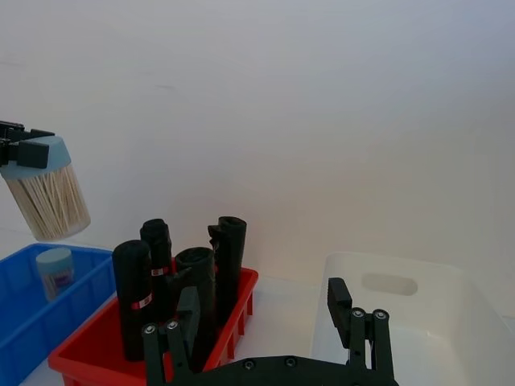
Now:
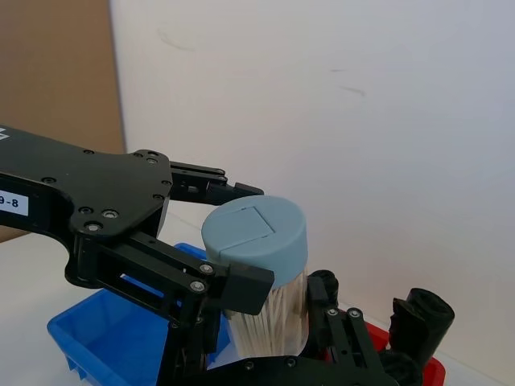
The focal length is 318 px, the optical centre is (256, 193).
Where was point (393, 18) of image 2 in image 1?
[179, 32]
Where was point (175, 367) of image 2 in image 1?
on the gripper
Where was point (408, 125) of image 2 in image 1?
[207, 108]
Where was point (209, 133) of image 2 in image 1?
hidden
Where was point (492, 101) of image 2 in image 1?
[250, 84]
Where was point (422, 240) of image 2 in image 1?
[237, 192]
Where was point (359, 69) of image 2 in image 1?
[165, 71]
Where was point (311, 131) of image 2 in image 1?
[141, 124]
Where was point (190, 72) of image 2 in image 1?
[22, 86]
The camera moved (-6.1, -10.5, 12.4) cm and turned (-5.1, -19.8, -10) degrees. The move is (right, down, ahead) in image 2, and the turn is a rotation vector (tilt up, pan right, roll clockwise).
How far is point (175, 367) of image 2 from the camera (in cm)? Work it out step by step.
In image 1: it moves with the camera, so can't triangulate
Depth ≈ 12.1 cm
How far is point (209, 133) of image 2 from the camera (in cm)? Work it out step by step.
In image 1: hidden, so can't triangulate
Depth ≈ 62.3 cm
